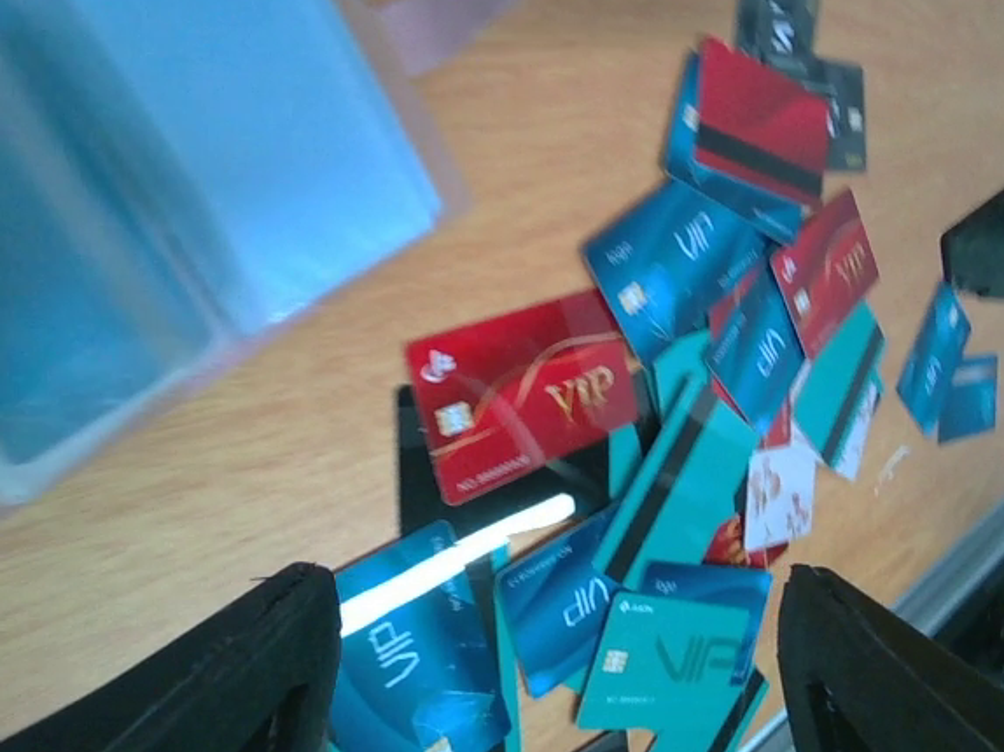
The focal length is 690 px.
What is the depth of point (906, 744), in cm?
6.5
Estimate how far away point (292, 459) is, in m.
0.192
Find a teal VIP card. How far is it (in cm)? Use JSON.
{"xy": [677, 501], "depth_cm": 27.6}
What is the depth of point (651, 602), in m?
0.272
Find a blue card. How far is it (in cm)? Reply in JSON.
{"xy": [417, 707], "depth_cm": 21.7}
